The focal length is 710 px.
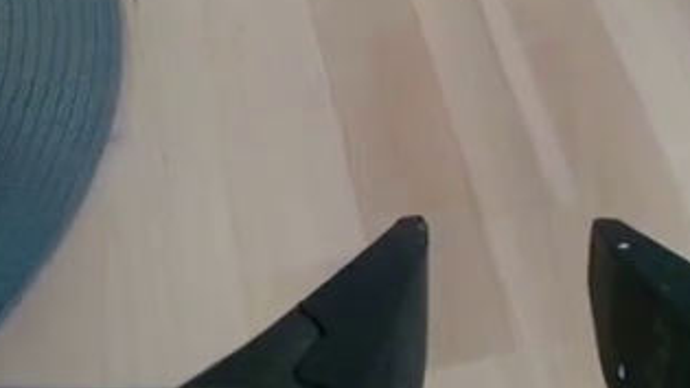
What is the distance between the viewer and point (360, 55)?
30.9 centimetres

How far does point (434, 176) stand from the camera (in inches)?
11.20

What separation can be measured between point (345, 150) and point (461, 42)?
0.259ft

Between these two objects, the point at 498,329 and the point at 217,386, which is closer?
the point at 217,386

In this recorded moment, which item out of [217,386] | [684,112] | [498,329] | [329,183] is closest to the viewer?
[217,386]

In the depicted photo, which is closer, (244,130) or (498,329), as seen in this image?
(498,329)

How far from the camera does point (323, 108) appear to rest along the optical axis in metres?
0.295

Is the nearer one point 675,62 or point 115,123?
point 115,123

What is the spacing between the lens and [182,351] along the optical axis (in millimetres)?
249

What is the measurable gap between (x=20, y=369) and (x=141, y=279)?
1.74 inches

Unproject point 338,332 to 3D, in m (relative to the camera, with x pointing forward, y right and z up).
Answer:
(0.072, 0.000, -0.014)

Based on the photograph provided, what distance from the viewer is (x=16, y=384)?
0.241 metres

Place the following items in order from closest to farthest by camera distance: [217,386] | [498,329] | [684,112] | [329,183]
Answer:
[217,386], [498,329], [329,183], [684,112]

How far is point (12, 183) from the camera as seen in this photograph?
270 mm

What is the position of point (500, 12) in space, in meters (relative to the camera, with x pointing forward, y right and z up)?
(0.326, 0.075, 0.087)

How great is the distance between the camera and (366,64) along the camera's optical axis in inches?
12.07

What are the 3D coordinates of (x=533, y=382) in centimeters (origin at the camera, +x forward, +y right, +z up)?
(25.0, 6.8, -6.7)

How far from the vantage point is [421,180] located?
28.3 cm

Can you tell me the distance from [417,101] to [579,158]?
0.242 ft

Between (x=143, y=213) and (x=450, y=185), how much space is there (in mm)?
116

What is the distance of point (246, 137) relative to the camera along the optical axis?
28.6 cm

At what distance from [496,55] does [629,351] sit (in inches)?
9.64

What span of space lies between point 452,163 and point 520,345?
0.255 ft
